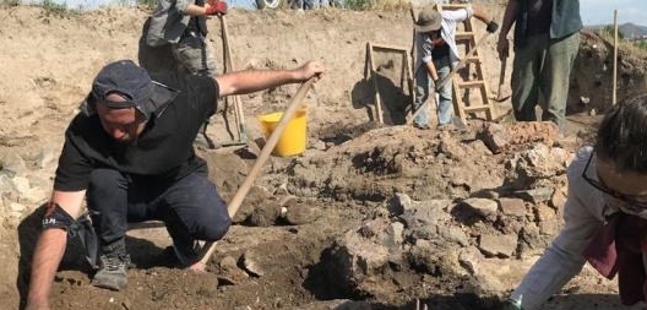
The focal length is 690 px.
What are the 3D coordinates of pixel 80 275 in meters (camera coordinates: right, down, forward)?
(-1.20, 0.59, 3.42)

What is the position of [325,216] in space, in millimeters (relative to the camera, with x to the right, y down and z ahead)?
(13, 420, 4717)

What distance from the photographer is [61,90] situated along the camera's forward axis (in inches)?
308

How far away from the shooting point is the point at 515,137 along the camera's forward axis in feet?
16.6

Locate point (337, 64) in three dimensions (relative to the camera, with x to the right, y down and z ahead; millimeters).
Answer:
(206, -1318, 9984)

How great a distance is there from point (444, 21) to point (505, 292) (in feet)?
19.0

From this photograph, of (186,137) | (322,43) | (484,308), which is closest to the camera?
(484,308)

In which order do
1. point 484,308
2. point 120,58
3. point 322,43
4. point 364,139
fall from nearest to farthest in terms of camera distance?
point 484,308 < point 364,139 < point 120,58 < point 322,43

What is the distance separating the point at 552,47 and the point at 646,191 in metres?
3.60

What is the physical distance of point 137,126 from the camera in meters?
3.12

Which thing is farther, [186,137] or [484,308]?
[186,137]

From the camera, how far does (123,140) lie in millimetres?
3219

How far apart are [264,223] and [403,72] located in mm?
6194

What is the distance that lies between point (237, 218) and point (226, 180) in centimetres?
112

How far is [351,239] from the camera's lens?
333cm

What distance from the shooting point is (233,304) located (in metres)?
3.24

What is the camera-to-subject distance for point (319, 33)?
9.82 meters

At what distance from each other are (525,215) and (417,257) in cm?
93

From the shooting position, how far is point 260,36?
9225 millimetres

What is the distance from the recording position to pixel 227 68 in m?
8.40

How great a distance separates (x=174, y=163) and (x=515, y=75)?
3.02 metres

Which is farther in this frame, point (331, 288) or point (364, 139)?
point (364, 139)
